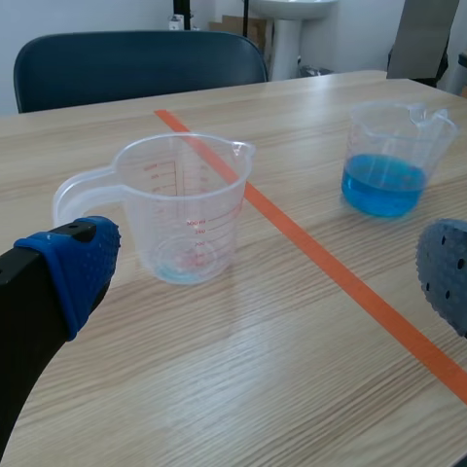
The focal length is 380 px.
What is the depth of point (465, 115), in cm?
63.0
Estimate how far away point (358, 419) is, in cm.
21.1
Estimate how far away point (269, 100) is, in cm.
63.2
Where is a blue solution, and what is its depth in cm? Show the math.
Position in the image: (380, 185)
Endpoints: (344, 172), (419, 198)
Size in the image = √((419 - 344)² + (198 - 172)²) = 79 px
Physical size ≈ 7.4 cm
Depth = focal length · physical size / size in the image = 380 · 7.4 / 79 = 35.6 cm
